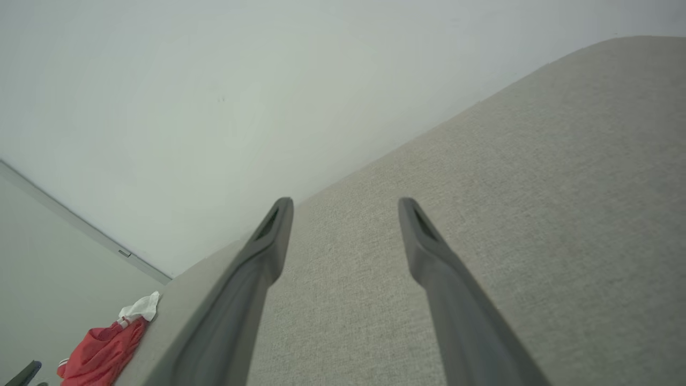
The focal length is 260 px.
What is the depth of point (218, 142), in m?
0.66
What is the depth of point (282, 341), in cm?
27.0
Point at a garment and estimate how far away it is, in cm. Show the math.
Location: (105, 348)
Endpoints: (85, 336), (122, 368)
Size in the image = √((122 - 85)² + (368 - 336)²) = 49 px
True size ≈ 8.3 cm
Distance = focal length × true size / size in the image = 260 × 8.3 / 49 = 44.0 cm
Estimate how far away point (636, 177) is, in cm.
18.9
